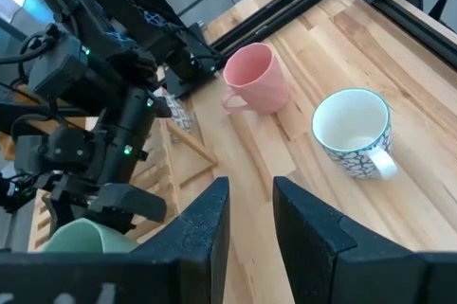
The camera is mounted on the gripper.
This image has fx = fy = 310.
left or right: which way does the blue-patterned mug at (351,119) go to reach the pink mug at (264,80)?
Options: left | right
left
Is the pink mug at (264,80) too wide to fit in the gripper, which opens to 5 inches?
Options: No | Yes
No
